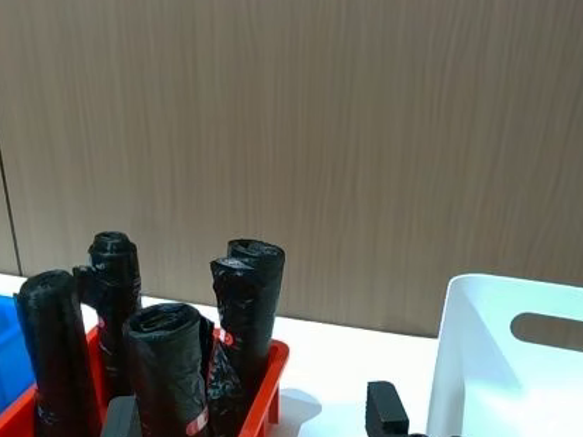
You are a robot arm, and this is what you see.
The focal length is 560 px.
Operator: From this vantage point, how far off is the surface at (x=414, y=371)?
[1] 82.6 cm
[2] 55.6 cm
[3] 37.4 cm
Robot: 2
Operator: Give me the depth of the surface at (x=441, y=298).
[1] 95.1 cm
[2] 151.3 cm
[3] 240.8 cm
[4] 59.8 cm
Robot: 4
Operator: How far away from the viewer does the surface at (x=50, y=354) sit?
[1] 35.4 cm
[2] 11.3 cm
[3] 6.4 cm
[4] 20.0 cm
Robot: 1
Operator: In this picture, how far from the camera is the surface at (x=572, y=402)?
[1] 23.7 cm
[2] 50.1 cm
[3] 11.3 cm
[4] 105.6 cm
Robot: 2
